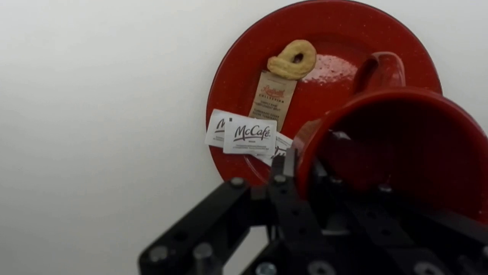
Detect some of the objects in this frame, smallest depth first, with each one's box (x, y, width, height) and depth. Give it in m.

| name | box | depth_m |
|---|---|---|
| red plate | [206, 0, 235, 185] | 0.311 |
| white sugar packet | [205, 109, 42, 39] | 0.325 |
| white sugar packet | [223, 116, 54, 39] | 0.328 |
| brown sugar packet | [249, 71, 48, 61] | 0.330 |
| white sugar packet | [254, 133, 39, 34] | 0.339 |

